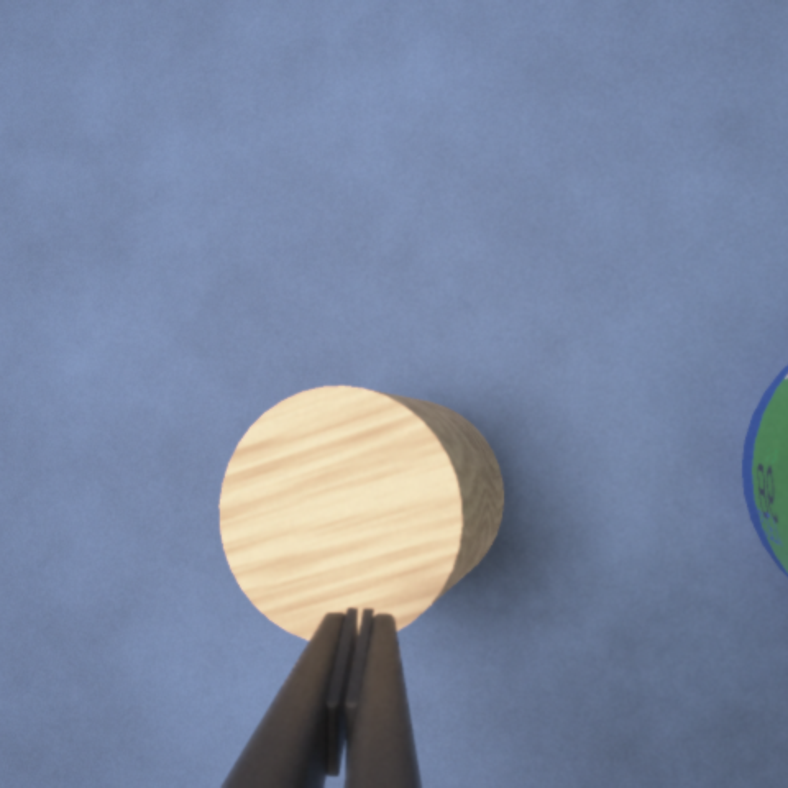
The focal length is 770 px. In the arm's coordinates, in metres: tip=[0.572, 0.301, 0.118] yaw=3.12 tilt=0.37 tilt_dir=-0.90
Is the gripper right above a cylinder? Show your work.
Cylinder: at (357, 506)
Where the gripper would land: (402, 605)
Gap right in the picture ≈ -0.009 m
Gap up in the picture ≈ 0.018 m
Picture right, in the arm's axes = (cos(yaw), sin(yaw)) = (cos(3.12), sin(3.12)) = (-1.000, 0.022)
Picture up, in the arm's axes = (-sin(yaw), cos(yaw)) = (-0.022, -1.000)
Move = gap right × picture right + gap up × picture up = -0.009 × (-1.000, 0.022) + 0.018 × (-0.022, -1.000) = (0.009, -0.018) m
Goal = tip + move = (0.572, 0.301) + (0.009, -0.018) = (0.581, 0.283) m
Length of the move = √(0.009² + (-0.018)²) = 0.02012 m
Lined up (within 0.02 m)? 0.02012 ≥ 0.02, so no
